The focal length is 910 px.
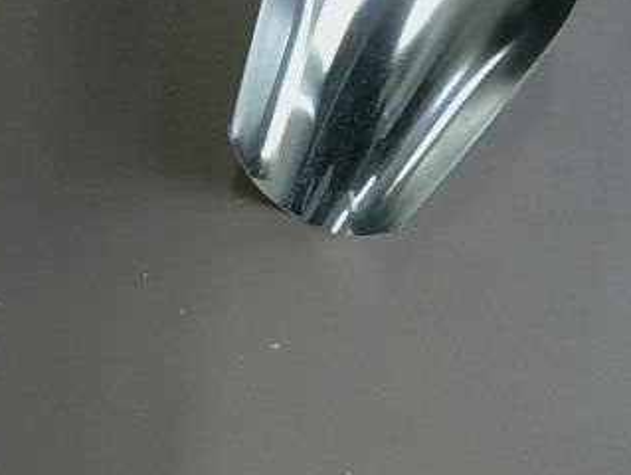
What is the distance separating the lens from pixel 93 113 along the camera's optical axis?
1.101 ft

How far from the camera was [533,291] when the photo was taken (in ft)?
1.091

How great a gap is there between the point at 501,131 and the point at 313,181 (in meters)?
0.072

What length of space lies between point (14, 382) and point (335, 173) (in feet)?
0.457

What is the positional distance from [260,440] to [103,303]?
0.076 metres

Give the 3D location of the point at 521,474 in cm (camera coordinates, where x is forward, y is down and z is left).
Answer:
(33.0, 8.7, -7.6)

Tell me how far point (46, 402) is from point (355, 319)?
0.383 ft

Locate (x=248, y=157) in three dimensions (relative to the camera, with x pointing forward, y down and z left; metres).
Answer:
(0.317, -0.027, 0.023)

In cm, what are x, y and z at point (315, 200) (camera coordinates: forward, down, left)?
(32.4, -1.3, 0.0)

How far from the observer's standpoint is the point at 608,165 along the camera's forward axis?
1.097 ft

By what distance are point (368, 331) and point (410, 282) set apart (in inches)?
0.93

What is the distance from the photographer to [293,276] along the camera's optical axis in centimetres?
33.3

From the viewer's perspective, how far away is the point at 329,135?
12.54 inches

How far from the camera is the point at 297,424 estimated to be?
33.1 cm

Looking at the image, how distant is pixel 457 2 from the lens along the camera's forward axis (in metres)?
0.313

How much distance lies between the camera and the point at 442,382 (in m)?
0.331

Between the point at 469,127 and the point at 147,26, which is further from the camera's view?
the point at 147,26

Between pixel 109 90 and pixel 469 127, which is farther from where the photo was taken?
pixel 109 90

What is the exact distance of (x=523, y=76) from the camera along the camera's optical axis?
12.07 inches
